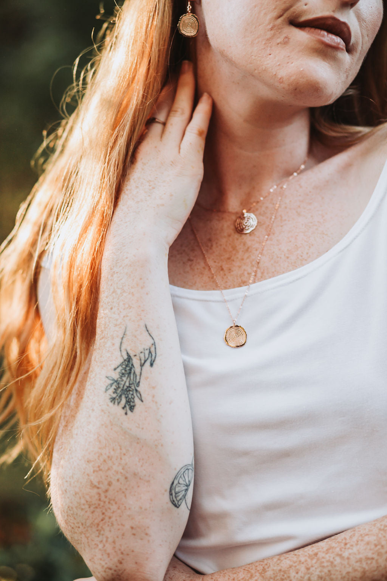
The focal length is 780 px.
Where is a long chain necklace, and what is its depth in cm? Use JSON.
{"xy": [238, 330], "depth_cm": 73.1}
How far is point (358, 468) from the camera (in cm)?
66.4
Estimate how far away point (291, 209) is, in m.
0.794
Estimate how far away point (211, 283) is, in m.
0.777
